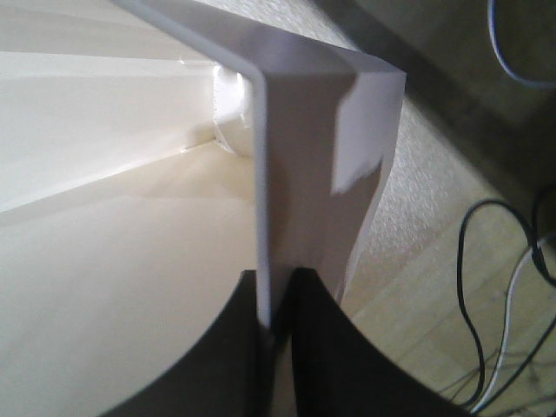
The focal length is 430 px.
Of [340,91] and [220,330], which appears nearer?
[220,330]

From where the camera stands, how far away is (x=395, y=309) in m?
0.792

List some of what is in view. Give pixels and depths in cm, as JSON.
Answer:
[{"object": "trash bin", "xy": [305, 155], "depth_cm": 13.1}]

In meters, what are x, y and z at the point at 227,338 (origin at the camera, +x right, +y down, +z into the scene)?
(-0.010, 0.027, 0.082)

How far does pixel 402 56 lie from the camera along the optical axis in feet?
2.281

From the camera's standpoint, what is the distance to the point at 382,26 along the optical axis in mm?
689

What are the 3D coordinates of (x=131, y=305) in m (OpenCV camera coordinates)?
(-0.095, 0.071, 0.280)

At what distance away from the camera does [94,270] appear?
305 mm

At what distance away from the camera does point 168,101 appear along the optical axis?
507 millimetres

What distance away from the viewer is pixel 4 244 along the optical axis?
31.7cm

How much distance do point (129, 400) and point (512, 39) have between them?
783 millimetres

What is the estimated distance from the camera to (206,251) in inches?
13.87

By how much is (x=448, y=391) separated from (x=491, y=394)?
80 mm

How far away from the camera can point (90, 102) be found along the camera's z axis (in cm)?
38.1

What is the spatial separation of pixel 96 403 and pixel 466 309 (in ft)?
2.351

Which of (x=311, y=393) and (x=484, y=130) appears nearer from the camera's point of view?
(x=311, y=393)

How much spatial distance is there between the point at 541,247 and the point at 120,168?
69.7 cm

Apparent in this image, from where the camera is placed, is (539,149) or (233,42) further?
(539,149)
